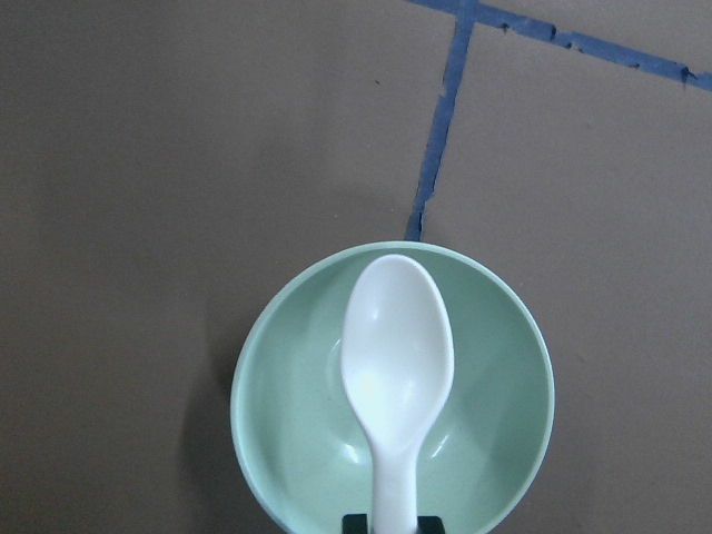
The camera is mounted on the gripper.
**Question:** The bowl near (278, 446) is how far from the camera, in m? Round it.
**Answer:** Roughly 0.23 m from the viewpoint.

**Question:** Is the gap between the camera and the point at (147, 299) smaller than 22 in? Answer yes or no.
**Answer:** yes

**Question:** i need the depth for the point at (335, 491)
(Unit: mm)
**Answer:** 242 mm or so.

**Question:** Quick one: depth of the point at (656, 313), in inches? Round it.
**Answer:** Approximately 11 in.

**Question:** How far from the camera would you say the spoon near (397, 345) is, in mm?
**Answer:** It's 181 mm away.

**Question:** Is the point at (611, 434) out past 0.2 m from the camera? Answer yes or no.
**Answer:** yes

